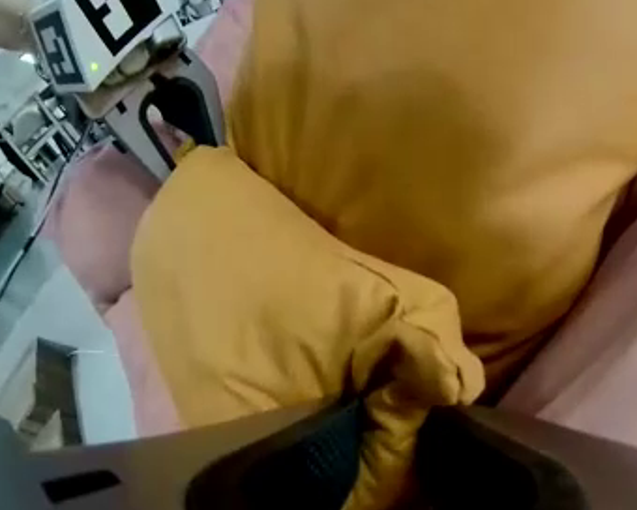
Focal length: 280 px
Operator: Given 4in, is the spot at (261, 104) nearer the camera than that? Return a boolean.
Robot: false
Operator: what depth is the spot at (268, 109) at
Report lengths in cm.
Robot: Maybe 18.9cm.
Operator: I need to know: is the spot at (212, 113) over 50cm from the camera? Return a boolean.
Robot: false
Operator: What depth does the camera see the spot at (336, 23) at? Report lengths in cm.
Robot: Approximately 12.8cm.
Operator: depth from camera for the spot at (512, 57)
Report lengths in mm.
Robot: It's 76mm away.
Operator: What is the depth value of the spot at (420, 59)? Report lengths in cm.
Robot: Its depth is about 10.2cm.
